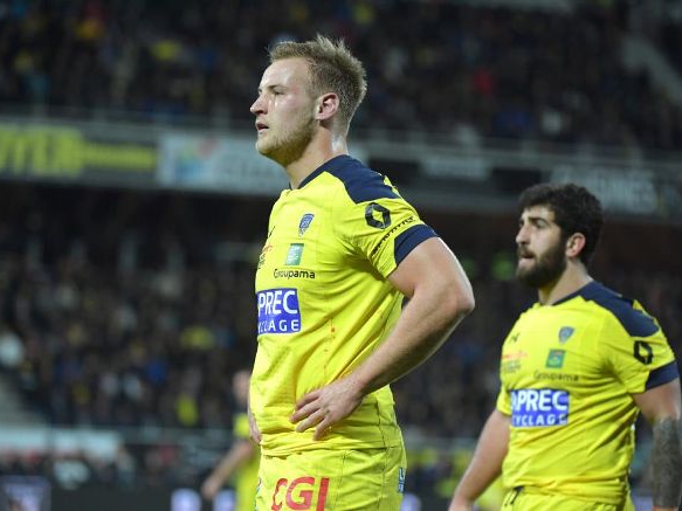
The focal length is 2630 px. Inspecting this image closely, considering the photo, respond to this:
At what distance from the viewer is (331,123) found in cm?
848

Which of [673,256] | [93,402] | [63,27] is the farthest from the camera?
[673,256]

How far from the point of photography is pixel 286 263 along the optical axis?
8171mm

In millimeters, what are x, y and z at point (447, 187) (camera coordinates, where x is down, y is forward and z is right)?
(-1195, 46380, 1875)

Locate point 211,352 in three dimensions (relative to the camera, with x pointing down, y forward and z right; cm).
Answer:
(156, 4224, -208)

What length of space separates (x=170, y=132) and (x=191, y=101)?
250 cm

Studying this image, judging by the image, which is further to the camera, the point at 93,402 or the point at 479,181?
the point at 479,181

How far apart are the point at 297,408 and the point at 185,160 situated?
35575 mm

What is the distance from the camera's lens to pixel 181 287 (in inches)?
1826

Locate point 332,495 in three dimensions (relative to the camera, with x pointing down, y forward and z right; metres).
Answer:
(0.71, 7.82, -0.02)

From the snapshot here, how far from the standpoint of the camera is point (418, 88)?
162 ft

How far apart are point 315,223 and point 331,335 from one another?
0.36 meters

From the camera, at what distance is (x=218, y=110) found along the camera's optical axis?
4515 cm

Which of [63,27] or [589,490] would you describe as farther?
[63,27]

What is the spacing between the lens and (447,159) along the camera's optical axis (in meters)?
46.1

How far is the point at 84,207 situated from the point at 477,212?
23.8 ft

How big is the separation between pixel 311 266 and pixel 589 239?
12.1 ft

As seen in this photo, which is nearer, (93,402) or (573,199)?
(573,199)

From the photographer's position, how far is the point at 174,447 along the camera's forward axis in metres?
32.5

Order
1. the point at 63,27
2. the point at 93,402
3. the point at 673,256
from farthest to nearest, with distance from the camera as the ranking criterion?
the point at 673,256 > the point at 63,27 > the point at 93,402

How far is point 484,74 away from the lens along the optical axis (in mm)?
51539

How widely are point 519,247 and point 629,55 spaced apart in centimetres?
4559

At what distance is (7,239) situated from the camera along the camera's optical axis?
45579 mm
